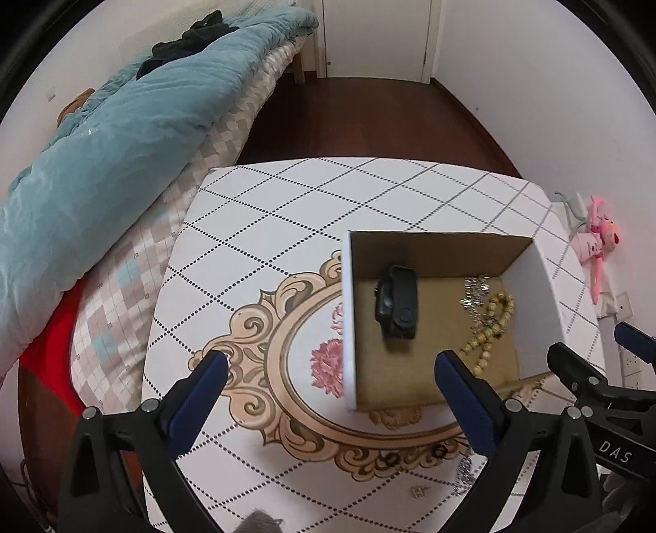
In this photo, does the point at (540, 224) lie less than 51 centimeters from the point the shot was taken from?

yep

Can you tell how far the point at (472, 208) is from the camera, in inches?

roughly 11.0 inches

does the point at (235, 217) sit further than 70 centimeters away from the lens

nope

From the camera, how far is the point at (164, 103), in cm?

roughly 22.8 centimeters

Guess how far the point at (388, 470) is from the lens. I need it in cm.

roughly 15.7 centimeters

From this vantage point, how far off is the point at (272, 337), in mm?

roughly 214 millimeters

